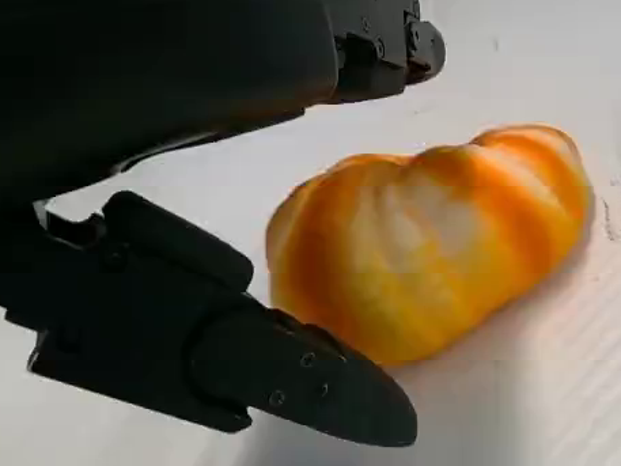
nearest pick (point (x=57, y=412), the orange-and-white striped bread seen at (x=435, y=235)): orange-and-white striped bread seen at (x=435, y=235)
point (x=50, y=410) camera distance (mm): 247
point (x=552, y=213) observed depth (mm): 141
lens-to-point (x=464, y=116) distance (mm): 246
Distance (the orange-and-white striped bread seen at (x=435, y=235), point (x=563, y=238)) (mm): 37
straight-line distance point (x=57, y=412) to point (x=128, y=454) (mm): 67
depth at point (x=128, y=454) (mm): 193
